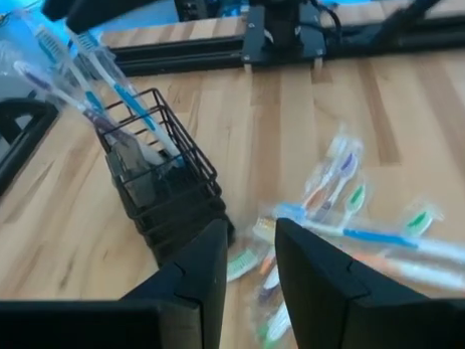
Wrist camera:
**Find: distance between gripper tips and the toothbrush near [35, 77].**
The toothbrush near [35, 77] sits 0.233 m from the gripper's fingertips.

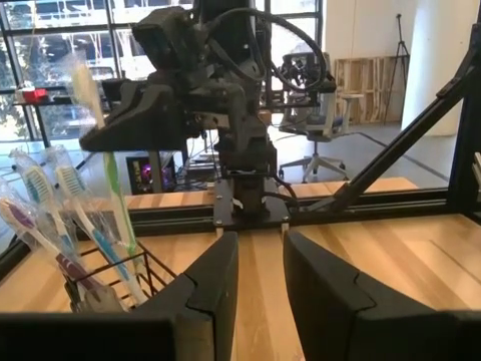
**Find: distance between gripper tips and the toothbrush near [14, 215].**
The toothbrush near [14, 215] sits 0.202 m from the gripper's fingertips.

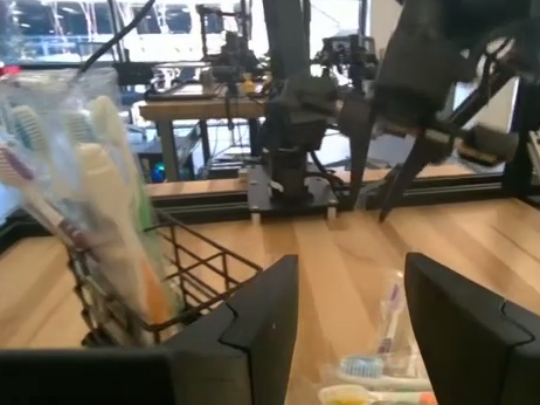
**Find: distance between gripper tips and the brush near [361, 369].**
The brush near [361, 369] sits 0.182 m from the gripper's fingertips.

